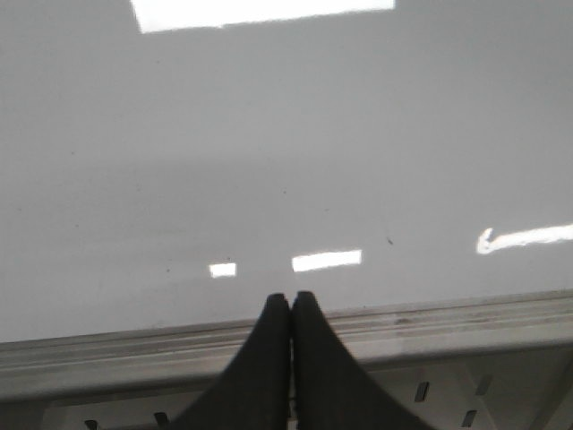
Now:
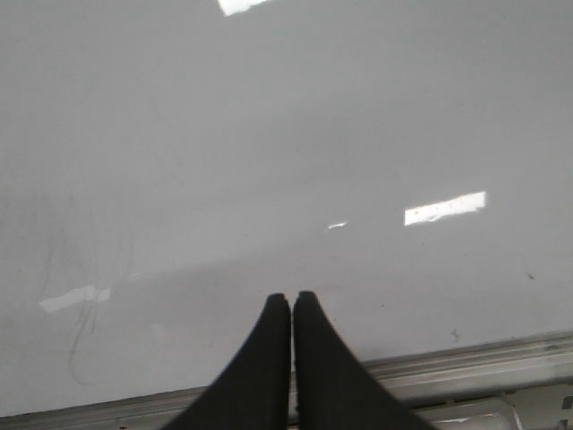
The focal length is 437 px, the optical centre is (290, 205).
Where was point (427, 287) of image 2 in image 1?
[282, 241]
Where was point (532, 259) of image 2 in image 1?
[393, 223]
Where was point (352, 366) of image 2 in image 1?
on the gripper
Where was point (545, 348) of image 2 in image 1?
[395, 321]
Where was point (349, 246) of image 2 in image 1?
[201, 184]
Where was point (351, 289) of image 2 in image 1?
[195, 235]
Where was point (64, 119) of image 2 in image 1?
out of view
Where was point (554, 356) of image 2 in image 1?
[404, 331]
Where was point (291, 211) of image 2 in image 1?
[136, 132]
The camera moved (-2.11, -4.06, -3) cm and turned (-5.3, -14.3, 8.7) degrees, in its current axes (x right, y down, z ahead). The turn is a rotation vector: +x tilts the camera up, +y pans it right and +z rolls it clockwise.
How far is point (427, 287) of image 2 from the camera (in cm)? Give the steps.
In image 1: (282, 241)
Lens distortion: small
Without the rotation = (282, 241) rotated by (5.3, 14.3, -8.7) degrees = (395, 193)
Parallax in y = 193 − 287 = -94 px
Pixels from centre = 193 − 205 = -12 px
Depth = (focal length × move down − pixels from centre × move ahead) / parallax = (437 × (-4.06) − (-12) × (-3)) / (-94) = (-1774.22 − 36) / (-94) = -1810.22 / (-94) = 19.3 cm
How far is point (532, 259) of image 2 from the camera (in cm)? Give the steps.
In image 1: (393, 223)
Lens distortion: small
Without the rotation = (393, 223) rotated by (5.3, 14.3, -8.7) degrees = (517, 156)
Parallax in y = 156 − 259 = -103 px
Pixels from centre = 156 − 205 = -49 px
Depth = (focal length × move down − pixels from centre × move ahead) / parallax = (437 × (-4.06) − (-49) × (-3)) / (-103) = (-1774.22 − 147) / (-103) = -1921.22 / (-103) = 18.7 cm
